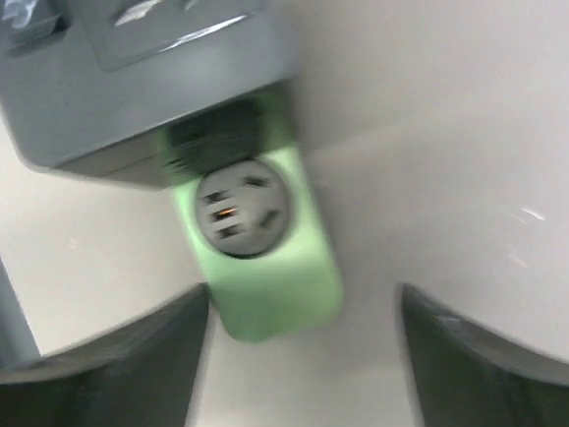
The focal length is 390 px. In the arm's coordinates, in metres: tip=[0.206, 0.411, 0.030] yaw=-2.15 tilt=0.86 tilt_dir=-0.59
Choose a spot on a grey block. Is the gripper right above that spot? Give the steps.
Grey block: at (147, 80)
Where the gripper would land: (304, 291)
Error right in the image ≈ -0.031 m
Error up in the image ≈ 0.053 m
Image right, in the arm's axes = (cos(yaw), sin(yaw)) = (cos(-2.15), sin(-2.15)) = (-0.547, -0.837)
Image up, in the arm's axes = (-sin(yaw), cos(yaw)) = (0.837, -0.547)
Move = error right × image right + error up × image up = -0.031 × (-0.547, -0.837) + 0.053 × (0.837, -0.547) = (0.061, -0.003) m
Target = tip + move = (0.206, 0.411) + (0.061, -0.003) = (0.267, 0.408) m
Length of the move = √(0.061² + (-0.003)²) = 0.061 m
Lined up (within 0.02 m)? 0.061 ≥ 0.02, so no
